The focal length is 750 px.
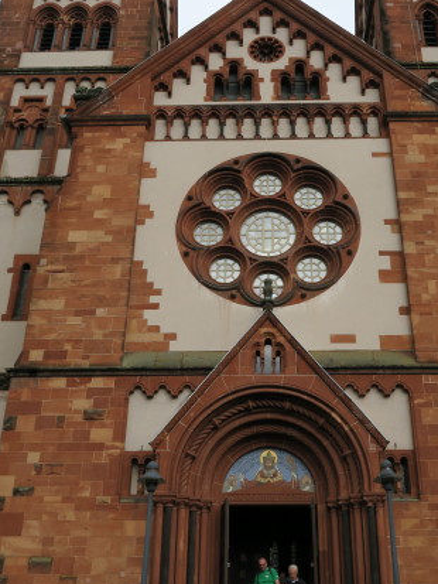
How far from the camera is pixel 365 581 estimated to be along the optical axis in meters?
12.8

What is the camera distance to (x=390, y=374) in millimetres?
14468

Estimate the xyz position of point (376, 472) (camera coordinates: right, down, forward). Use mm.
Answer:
(2818, 3232, 13423)

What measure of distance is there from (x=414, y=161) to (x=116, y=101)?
733cm

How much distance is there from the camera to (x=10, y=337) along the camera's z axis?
58.6ft

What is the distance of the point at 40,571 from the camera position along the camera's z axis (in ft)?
43.7

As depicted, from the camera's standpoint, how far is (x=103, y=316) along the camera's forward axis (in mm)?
15589

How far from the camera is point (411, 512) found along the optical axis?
1330cm

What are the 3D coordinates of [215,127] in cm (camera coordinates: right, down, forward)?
(-8, -401, 1840)

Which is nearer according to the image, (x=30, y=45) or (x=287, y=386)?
(x=287, y=386)

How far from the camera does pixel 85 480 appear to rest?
45.7 feet

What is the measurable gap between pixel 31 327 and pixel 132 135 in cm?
532

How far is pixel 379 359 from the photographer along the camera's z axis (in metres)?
14.7

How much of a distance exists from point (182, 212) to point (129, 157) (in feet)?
6.35

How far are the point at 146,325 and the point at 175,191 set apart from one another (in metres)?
3.49

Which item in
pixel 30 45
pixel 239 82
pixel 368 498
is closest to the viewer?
pixel 368 498

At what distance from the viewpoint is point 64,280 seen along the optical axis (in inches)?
631

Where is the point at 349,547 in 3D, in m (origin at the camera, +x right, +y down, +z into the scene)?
(2.30, 4.49, 13.25)

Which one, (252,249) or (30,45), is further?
(30,45)

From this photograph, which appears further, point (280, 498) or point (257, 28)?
point (257, 28)

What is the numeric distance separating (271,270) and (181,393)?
3578mm

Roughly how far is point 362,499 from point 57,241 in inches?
328

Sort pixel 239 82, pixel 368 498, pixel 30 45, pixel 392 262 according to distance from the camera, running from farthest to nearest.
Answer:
1. pixel 30 45
2. pixel 239 82
3. pixel 392 262
4. pixel 368 498
